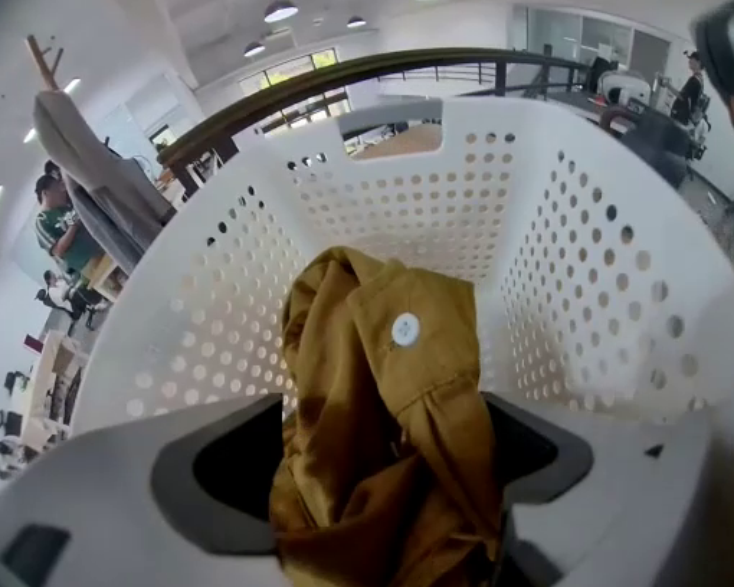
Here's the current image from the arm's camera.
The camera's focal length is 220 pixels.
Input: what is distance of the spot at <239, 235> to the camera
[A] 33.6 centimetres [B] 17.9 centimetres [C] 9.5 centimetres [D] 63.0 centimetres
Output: [B]
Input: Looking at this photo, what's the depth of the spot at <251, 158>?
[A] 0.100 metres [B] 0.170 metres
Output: [B]
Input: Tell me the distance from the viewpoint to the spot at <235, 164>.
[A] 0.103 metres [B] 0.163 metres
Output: [B]
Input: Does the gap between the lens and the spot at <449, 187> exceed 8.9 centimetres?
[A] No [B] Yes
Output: [B]
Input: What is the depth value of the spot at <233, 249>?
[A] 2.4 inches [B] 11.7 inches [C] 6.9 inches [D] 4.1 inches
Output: [C]
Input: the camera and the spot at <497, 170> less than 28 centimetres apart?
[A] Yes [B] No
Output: [A]
